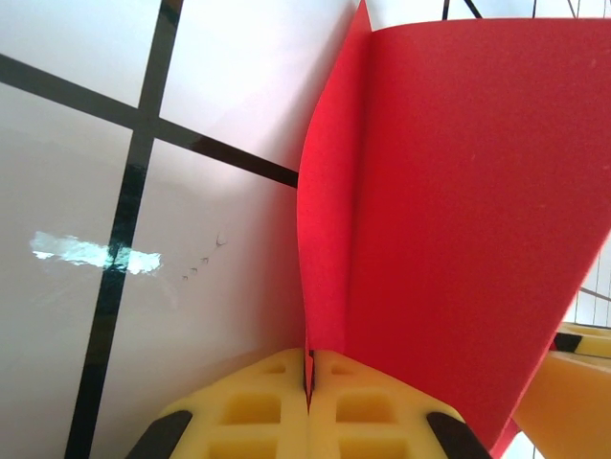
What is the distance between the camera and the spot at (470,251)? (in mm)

86mm.

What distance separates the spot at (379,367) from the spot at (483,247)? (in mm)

44mm.

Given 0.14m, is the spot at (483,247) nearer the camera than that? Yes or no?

Yes.

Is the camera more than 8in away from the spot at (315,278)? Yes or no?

No.

